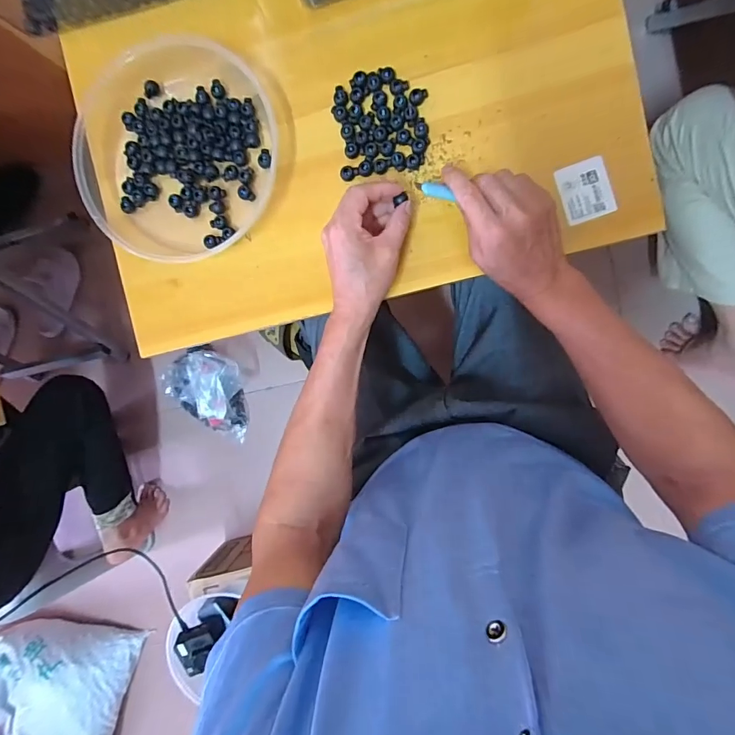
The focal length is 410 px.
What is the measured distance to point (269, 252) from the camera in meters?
0.48

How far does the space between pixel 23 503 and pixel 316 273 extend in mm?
766

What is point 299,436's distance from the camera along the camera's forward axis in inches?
15.51

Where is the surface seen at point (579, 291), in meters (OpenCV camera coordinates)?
(0.203, -0.073, 0.392)

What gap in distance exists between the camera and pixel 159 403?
105.9cm

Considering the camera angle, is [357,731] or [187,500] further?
[187,500]

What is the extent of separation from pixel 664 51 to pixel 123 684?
1952mm

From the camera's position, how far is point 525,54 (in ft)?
1.40

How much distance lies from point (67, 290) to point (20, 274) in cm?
10.7

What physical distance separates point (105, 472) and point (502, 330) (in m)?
0.89

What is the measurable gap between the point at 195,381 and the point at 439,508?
791 millimetres

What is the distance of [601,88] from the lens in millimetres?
419

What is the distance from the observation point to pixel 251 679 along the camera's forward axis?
24.7 cm

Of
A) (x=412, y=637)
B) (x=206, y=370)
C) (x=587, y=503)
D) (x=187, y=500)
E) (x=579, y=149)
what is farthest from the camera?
(x=187, y=500)

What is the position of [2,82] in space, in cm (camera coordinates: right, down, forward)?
(-85.6, -66.9, 96.3)

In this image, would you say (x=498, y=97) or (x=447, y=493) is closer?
(x=447, y=493)

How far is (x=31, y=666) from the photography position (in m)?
1.01

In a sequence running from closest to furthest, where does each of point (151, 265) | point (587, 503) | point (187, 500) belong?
point (587, 503) < point (151, 265) < point (187, 500)

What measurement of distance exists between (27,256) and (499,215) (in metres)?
1.20

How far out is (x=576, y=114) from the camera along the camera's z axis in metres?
0.42

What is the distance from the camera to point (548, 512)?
30.7 cm

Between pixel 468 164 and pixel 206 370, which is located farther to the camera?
pixel 206 370

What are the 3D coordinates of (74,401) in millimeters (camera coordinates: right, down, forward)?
(-603, 69, 844)
